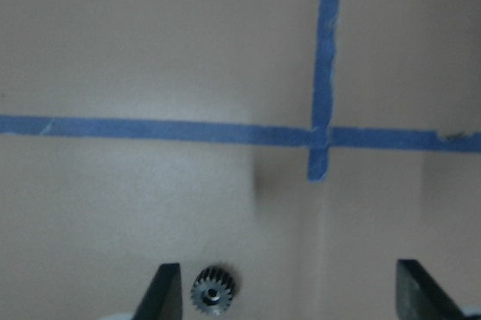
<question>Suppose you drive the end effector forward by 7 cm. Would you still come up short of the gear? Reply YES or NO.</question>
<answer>NO</answer>
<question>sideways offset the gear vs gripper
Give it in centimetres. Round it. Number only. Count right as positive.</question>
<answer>-3</answer>
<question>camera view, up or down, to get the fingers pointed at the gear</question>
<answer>down</answer>
